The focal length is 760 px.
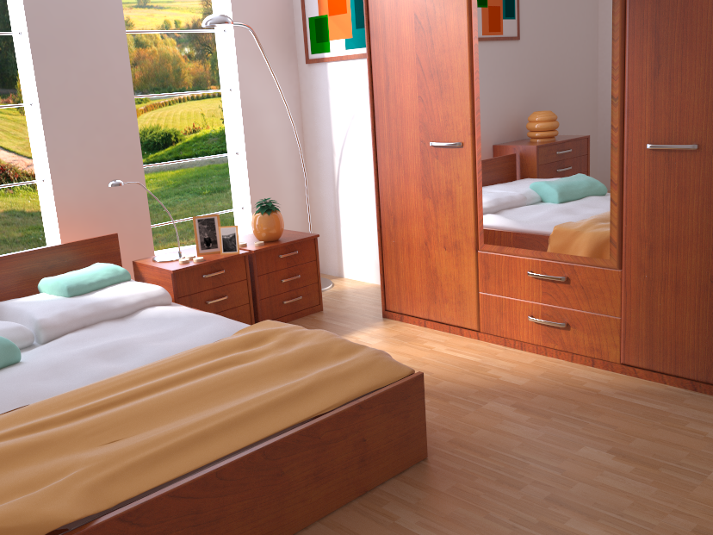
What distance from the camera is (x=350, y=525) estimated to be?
215 centimetres

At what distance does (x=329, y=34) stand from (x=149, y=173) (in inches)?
91.1

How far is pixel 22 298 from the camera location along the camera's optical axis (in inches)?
130

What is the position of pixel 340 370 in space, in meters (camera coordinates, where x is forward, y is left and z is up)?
(2.39, 0.05, -0.32)

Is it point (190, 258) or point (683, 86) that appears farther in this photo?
point (190, 258)

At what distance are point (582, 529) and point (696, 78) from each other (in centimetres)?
156

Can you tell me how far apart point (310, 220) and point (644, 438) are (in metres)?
2.64

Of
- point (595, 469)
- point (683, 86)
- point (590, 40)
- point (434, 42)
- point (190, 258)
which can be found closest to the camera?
point (595, 469)

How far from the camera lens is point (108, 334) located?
301 centimetres

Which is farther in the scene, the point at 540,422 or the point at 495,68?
the point at 495,68

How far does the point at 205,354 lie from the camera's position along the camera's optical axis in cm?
258

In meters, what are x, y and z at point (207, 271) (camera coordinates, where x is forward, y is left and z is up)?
(3.62, 0.71, -0.02)

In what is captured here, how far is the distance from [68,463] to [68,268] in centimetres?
187

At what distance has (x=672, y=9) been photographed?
8.64 ft

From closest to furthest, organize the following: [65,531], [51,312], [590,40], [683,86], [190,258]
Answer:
[65,531] → [683,86] → [590,40] → [51,312] → [190,258]

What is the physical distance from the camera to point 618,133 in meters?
2.87

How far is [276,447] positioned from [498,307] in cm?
168

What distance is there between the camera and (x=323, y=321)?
3.99 m

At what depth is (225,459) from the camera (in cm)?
197

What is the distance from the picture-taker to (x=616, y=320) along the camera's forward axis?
10.0 feet

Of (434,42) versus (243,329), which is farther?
(434,42)

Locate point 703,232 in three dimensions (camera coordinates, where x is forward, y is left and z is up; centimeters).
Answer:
(272, -122, 12)

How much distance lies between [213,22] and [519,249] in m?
1.89
